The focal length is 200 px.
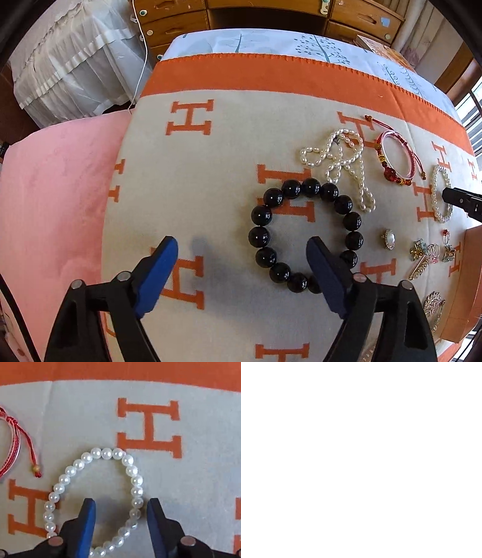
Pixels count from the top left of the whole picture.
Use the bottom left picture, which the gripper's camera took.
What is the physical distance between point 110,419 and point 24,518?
0.330 feet

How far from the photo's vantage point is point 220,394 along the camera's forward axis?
139 millimetres

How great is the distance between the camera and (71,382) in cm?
15.0

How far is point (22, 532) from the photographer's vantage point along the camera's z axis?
13.2 cm

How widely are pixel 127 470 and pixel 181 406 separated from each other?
63 mm

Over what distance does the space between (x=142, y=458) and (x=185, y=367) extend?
0.086m

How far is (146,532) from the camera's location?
126 millimetres

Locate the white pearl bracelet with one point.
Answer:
(94, 501)

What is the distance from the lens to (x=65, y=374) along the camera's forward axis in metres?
0.152

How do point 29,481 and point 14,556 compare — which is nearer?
point 14,556

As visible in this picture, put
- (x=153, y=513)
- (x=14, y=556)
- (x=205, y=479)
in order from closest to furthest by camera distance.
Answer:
1. (x=14, y=556)
2. (x=153, y=513)
3. (x=205, y=479)

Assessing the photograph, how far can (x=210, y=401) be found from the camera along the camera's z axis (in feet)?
0.454

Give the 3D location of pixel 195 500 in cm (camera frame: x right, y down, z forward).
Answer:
(5.2, 2.9, 12.7)

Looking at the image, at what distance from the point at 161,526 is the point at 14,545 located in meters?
0.117

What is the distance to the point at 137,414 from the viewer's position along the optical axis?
0.462ft

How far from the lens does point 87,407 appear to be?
0.145 meters

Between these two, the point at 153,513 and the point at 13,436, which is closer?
the point at 153,513

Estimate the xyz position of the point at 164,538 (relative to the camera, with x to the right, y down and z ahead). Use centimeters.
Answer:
(2.0, 3.6, 8.4)
